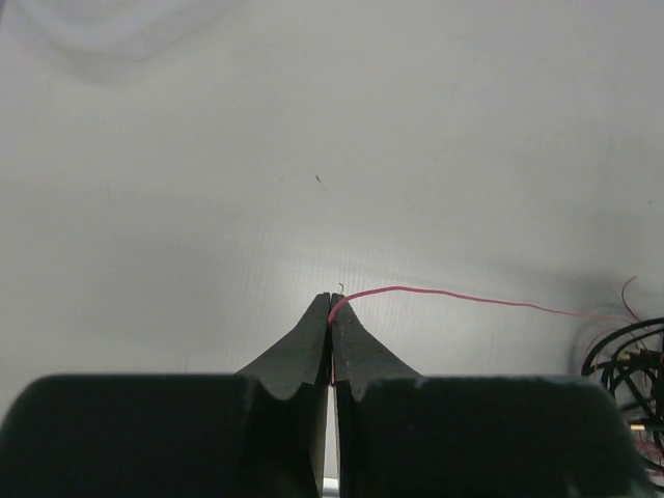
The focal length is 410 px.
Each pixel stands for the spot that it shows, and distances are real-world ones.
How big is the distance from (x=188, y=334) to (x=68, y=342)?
0.098 m

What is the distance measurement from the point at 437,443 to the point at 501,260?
403mm

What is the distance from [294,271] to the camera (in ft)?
1.214

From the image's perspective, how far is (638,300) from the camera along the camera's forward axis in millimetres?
425

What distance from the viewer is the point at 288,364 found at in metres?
0.082

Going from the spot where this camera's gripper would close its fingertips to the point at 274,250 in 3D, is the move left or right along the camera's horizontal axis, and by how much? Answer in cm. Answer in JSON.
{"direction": "left", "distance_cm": 5.2}

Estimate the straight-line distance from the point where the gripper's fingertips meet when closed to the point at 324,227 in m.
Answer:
0.230

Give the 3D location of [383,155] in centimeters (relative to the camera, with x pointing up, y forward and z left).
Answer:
(9.5, 38.6, -4.7)

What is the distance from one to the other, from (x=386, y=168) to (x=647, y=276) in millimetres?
306

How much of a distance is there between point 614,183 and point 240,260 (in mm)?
394

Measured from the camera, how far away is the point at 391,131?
0.388m

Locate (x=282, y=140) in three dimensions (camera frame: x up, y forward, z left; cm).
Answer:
(10.5, 37.2, 4.7)

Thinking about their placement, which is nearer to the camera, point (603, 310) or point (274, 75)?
point (274, 75)

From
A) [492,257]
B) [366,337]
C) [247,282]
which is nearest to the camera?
[366,337]

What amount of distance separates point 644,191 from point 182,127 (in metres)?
0.476

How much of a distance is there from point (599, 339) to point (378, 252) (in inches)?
9.90

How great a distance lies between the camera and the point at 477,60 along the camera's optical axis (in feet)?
1.332

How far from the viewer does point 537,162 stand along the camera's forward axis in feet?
1.351

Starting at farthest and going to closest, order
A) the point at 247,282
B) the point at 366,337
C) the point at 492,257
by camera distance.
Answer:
the point at 492,257, the point at 247,282, the point at 366,337

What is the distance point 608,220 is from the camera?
42.3cm

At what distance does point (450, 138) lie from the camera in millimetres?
397

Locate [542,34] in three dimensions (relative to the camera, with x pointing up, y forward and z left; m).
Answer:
(0.230, 0.420, -0.217)

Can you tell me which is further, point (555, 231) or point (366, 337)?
point (555, 231)

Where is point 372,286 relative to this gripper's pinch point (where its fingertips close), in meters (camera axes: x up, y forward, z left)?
(-0.012, 0.231, -0.038)

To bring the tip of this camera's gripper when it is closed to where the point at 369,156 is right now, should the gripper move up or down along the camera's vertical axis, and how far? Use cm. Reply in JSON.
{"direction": "up", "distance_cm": 11.1}

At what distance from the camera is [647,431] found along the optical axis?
408 millimetres
